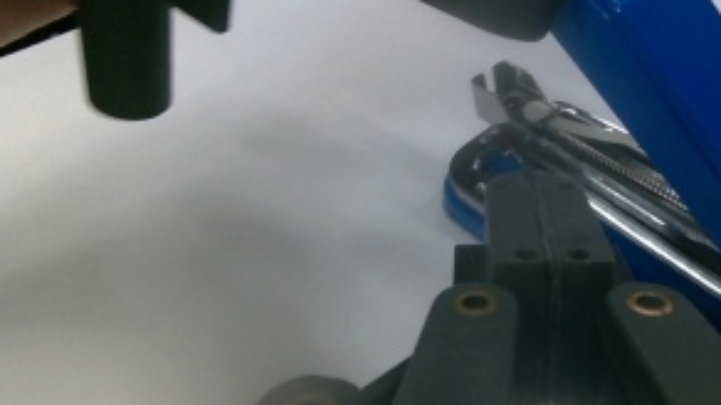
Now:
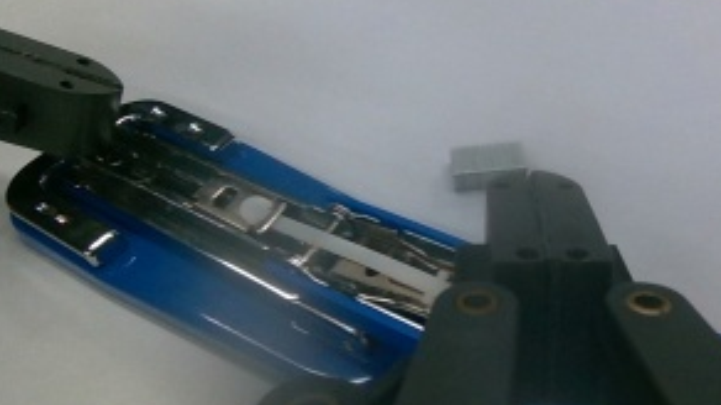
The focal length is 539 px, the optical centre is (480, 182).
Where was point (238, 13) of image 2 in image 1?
hidden
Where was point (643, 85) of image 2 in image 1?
out of view
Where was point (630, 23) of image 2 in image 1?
out of view
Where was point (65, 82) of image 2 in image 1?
moved
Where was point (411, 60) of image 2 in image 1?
out of view
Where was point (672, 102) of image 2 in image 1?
out of view
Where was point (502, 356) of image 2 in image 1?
on the gripper
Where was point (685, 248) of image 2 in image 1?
out of view
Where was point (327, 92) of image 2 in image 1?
hidden
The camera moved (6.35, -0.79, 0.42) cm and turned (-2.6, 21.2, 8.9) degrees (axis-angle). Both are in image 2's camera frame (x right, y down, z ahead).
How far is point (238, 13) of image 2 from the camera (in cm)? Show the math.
In image 1: hidden, so can't triangulate
Estimated depth: about 24.5 cm
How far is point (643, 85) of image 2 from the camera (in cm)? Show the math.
In image 1: out of view, so can't triangulate
Estimated depth: about 20.8 cm
